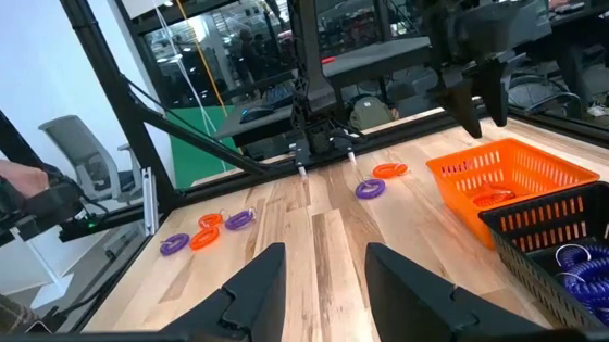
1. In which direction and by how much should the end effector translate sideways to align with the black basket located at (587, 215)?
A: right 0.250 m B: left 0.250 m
A
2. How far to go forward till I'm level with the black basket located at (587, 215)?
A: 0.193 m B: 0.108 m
A
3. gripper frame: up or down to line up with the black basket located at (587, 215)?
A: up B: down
B
